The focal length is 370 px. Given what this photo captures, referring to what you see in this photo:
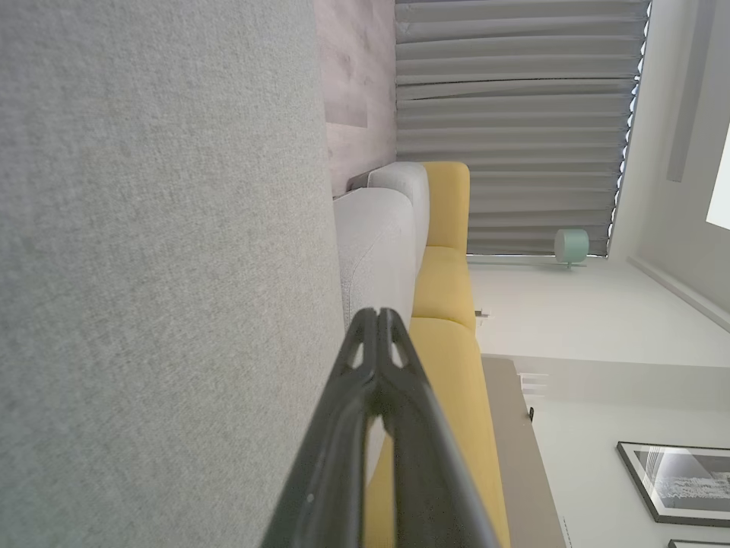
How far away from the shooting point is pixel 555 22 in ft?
9.76

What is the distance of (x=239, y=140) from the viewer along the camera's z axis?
0.20 m

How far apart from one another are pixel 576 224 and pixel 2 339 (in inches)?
156.68

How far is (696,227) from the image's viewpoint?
8.496ft

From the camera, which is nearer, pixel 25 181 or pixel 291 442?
pixel 25 181

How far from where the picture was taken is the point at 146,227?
5.36 inches

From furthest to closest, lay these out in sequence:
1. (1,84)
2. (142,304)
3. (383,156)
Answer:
(383,156) > (142,304) > (1,84)

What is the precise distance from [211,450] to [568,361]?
208.7 cm

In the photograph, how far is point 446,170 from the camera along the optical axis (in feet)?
8.94

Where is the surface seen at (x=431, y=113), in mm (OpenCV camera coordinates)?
(602, -1453, 3383)

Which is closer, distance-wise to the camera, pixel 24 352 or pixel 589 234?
pixel 24 352

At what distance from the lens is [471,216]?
3.61 meters

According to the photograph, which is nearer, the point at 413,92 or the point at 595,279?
the point at 595,279

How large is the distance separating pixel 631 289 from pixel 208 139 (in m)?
3.33

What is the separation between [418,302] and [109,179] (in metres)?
1.81

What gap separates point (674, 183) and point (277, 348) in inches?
147.06

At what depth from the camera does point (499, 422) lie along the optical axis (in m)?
1.51

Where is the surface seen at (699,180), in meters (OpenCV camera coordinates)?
(2.438, -0.683, 2.582)

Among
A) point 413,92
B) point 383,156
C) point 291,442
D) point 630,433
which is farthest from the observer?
point 413,92

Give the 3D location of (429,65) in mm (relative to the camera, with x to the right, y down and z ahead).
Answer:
(560, -1812, 3262)

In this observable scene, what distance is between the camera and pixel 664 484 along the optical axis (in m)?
1.29

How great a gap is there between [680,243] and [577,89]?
4.965ft

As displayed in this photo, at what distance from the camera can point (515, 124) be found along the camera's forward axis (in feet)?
10.76
